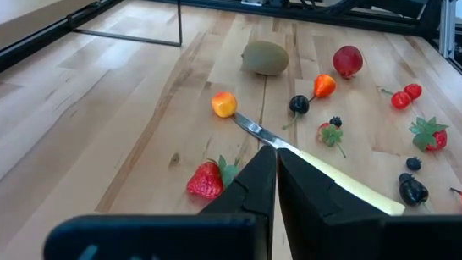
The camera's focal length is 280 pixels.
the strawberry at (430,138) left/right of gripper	right
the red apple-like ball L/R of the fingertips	right
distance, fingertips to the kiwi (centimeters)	31.6
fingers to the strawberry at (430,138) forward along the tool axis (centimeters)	19.3
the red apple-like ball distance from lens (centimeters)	43.7
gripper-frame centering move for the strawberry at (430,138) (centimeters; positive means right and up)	19.9, -8.5
